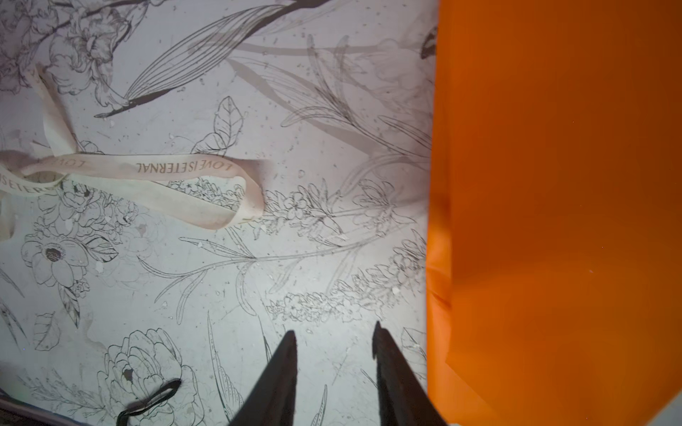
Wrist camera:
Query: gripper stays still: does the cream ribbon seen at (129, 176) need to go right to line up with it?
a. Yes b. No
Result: a
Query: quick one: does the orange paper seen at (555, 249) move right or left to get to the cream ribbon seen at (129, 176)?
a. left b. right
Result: a
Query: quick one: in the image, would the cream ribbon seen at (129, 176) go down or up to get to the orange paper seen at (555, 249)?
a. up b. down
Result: b
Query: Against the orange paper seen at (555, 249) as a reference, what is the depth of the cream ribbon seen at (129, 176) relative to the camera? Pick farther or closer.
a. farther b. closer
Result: a
